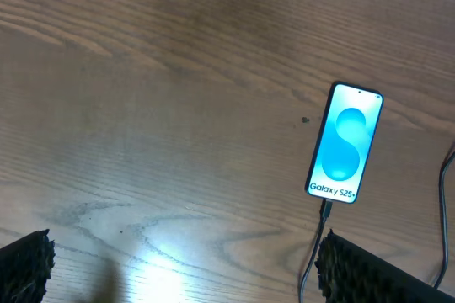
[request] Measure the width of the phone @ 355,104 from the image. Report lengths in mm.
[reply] Approx. 75 mm.
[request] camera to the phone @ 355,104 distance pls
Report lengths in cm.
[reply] Approx. 37.2 cm.
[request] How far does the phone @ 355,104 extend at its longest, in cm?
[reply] Approx. 16.0 cm.
